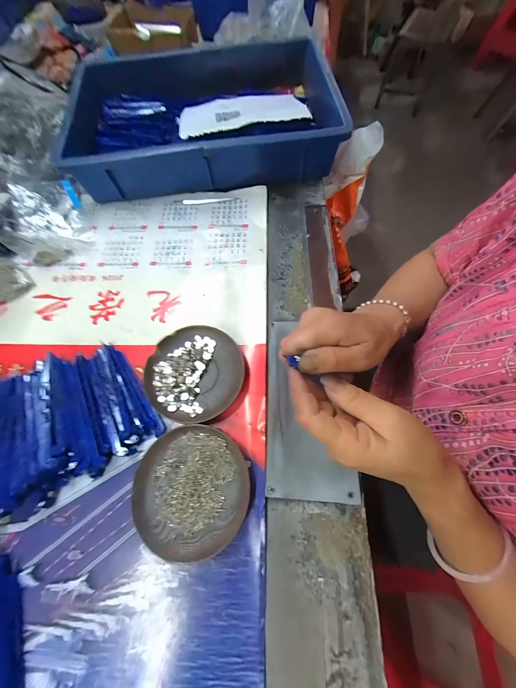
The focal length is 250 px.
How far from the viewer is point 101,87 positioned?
43.3 centimetres

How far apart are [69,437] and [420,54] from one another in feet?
9.278

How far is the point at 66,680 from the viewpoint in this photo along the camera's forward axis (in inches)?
8.38

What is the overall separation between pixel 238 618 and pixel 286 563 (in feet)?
0.195

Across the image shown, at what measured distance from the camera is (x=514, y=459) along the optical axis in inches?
7.42

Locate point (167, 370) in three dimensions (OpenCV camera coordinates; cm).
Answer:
(-10.8, 3.2, 29.6)

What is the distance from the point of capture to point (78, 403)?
279 millimetres

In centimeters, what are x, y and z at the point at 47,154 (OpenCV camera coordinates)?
(-33.4, -30.1, 39.5)

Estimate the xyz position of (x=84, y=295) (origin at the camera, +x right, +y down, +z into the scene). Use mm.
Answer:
(-248, -70, 354)

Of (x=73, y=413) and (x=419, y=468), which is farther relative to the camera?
(x=73, y=413)

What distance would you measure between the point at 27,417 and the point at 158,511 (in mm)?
173

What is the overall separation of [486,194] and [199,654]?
2692 mm

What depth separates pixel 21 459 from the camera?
9.70 inches

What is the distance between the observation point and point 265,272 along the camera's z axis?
0.354 meters

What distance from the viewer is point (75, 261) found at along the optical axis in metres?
0.376

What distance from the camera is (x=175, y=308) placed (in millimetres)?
342

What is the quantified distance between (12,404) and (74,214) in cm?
29.9

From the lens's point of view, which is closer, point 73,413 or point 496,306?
point 496,306

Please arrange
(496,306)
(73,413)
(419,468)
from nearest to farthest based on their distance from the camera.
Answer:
(419,468), (496,306), (73,413)

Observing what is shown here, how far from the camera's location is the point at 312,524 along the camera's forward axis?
0.245 meters

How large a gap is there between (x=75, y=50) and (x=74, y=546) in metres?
0.977

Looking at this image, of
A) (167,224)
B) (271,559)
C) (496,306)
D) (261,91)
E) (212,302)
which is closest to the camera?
(496,306)

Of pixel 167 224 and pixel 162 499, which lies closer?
pixel 162 499
